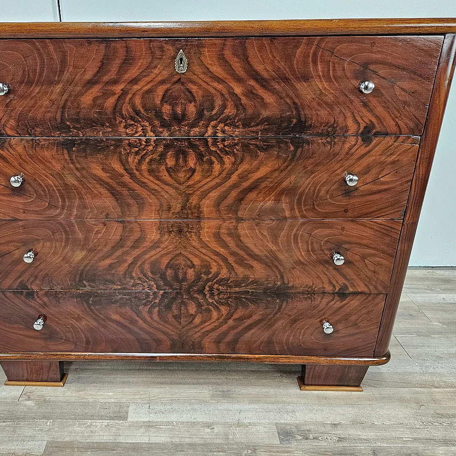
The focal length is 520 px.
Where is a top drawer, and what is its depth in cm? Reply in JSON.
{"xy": [190, 95], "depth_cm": 112.0}
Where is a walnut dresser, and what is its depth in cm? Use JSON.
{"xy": [188, 184], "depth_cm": 119.2}
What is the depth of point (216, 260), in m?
1.26
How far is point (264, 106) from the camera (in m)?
1.12
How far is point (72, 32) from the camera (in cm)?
106.5
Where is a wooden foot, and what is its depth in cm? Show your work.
Position in the image: (331, 377)
Edge pixels: (297, 378), (365, 375)
Span in the image = sqrt((365 - 297)^2 + (378 - 375)^2) = 68 px
True span: about 18.2 cm
Depth = focal length * true span / span in the image = 520 * 18.2 / 68 = 139.2 cm
